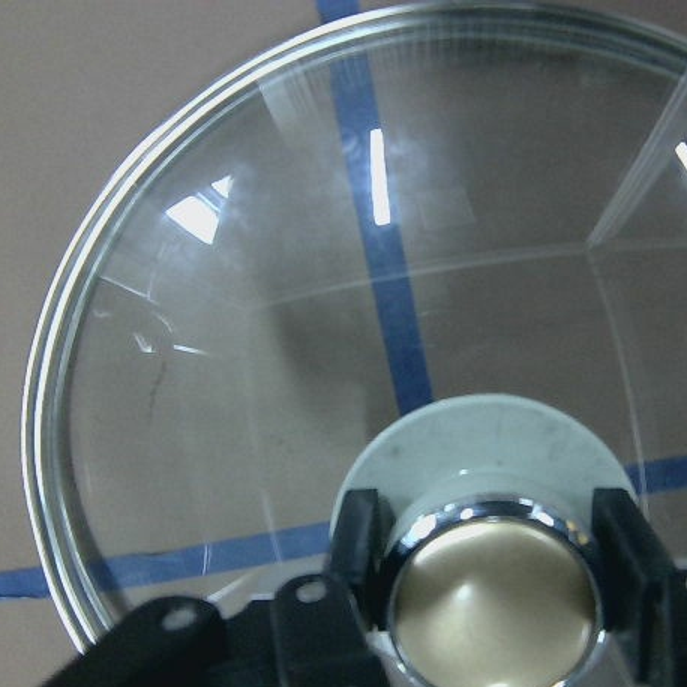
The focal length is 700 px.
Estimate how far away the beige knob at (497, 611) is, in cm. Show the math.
Physical span ≈ 3.8 cm
Edge pixels: (393, 605), (595, 617)
Span in the image = √((595 − 393)² + (617 − 605)²) = 202 px
Depth = focal length × physical span ÷ span in the image = 700 × 3.8 ÷ 202 = 13.2 cm
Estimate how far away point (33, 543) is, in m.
0.20
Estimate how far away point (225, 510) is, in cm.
20.0
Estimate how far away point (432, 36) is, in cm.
16.9
